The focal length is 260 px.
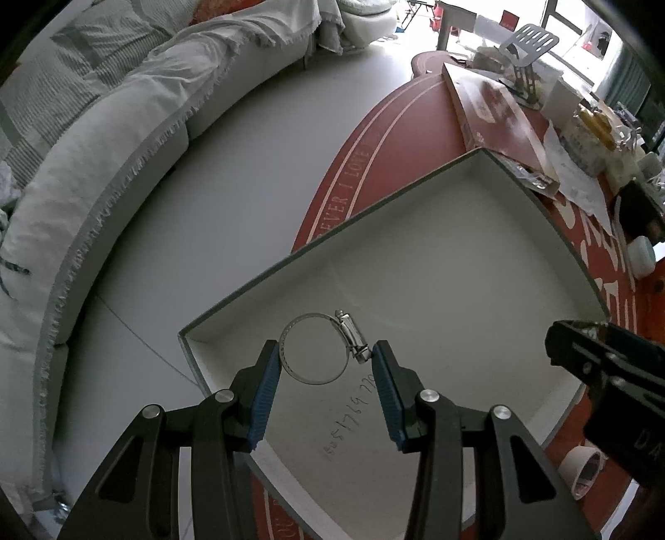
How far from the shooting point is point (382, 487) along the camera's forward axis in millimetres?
121

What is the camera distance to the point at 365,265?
0.570 ft

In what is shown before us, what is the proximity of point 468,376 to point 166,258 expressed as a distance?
31.52 inches

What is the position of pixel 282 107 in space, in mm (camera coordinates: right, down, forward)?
(-189, -761, 900)

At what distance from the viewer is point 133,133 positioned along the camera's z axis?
412 millimetres

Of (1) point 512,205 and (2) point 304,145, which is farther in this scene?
(2) point 304,145

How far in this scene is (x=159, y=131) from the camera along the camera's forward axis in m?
0.48

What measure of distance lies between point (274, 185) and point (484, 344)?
74.1 centimetres

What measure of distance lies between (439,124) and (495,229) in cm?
15.1

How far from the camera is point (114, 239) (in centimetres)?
54.0

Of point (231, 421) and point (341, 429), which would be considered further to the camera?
point (341, 429)

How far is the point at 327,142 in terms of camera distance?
2.663 feet

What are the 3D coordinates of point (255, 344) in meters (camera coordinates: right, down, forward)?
(-0.046, 0.039, 0.159)

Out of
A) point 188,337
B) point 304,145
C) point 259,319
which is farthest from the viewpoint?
point 304,145

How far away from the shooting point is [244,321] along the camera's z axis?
0.531 ft

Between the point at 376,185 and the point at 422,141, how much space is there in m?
0.09

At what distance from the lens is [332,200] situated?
19.8cm
